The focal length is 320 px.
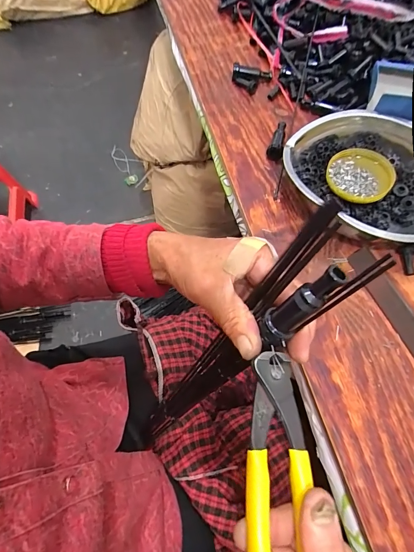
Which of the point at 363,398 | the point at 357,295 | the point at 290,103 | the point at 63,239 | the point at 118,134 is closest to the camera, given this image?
the point at 63,239

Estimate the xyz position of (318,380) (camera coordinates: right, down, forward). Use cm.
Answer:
(12.2, 11.4, 35.5)

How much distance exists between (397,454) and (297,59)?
608 millimetres

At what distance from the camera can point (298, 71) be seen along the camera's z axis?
0.561m

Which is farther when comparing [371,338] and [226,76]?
[226,76]

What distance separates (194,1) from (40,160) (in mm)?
1283

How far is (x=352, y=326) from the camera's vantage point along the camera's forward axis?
38.3 centimetres

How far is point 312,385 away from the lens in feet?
1.158

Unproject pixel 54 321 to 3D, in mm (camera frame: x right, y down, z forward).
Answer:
(-555, 163, 1180)

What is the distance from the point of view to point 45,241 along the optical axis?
0.298 m

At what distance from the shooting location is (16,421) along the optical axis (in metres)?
0.208

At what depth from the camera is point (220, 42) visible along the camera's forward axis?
0.623m

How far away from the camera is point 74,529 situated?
0.738ft

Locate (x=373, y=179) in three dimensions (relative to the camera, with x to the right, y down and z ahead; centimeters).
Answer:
(22.5, -13.0, 44.0)

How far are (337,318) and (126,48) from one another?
2350 millimetres

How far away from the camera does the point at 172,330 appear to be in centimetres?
56.5

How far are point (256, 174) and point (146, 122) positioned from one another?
69.3 cm

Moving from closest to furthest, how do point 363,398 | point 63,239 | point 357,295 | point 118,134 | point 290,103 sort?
point 63,239, point 363,398, point 357,295, point 290,103, point 118,134

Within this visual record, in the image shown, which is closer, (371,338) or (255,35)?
(371,338)

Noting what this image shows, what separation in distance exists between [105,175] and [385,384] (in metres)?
1.701

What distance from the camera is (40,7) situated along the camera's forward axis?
6.778ft

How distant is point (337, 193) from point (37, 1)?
8.511ft

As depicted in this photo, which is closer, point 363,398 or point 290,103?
point 363,398
